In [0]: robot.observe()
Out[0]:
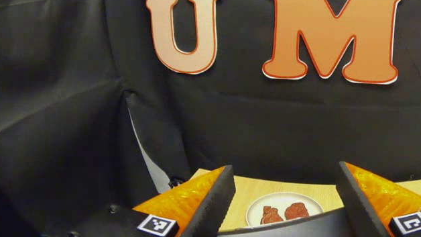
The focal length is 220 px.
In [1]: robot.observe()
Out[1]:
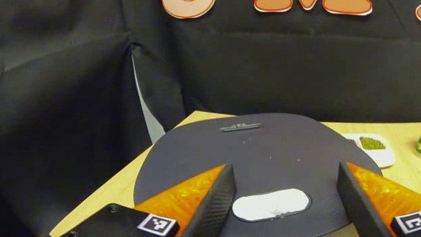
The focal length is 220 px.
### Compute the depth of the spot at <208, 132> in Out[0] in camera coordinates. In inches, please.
31 inches.

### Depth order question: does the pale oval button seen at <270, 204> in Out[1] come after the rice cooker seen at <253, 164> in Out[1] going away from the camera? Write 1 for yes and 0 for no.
0

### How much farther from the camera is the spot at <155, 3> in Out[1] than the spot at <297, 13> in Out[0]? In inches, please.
15 inches.

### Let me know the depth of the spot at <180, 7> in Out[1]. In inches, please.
28 inches.

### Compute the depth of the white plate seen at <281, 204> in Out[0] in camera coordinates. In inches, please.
22 inches.

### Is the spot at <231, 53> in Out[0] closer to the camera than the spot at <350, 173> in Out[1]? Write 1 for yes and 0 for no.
0

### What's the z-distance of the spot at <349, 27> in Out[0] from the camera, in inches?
15 inches.

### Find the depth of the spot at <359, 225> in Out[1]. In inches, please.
3 inches.

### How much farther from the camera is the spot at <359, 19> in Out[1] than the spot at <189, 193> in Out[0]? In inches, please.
12 inches.

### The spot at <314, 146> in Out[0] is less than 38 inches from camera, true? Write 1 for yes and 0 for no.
1

